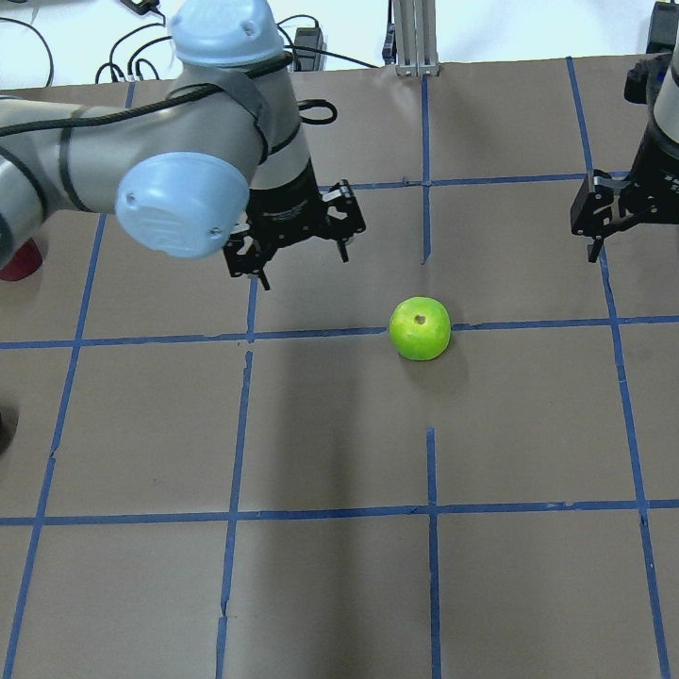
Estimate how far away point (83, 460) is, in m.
0.833
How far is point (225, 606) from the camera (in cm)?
75.0
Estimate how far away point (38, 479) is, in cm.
82.9
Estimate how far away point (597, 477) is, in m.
0.790
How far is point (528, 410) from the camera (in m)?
0.828
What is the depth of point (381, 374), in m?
0.858
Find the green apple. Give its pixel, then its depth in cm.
(420, 328), 81.8 cm
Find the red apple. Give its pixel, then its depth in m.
(27, 259), 0.949 m
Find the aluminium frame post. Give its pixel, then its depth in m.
(416, 51), 1.026 m
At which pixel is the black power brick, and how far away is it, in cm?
(313, 59), 117.6 cm
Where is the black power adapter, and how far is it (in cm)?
(663, 28), 115.5 cm
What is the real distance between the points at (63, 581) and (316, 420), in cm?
34.5
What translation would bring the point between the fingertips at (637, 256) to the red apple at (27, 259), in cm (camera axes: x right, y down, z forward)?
-77.7, -3.2, 29.8
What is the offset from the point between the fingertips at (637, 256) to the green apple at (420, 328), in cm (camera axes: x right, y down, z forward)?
-21.4, 6.9, 16.7
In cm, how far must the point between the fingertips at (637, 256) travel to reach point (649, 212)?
9.1
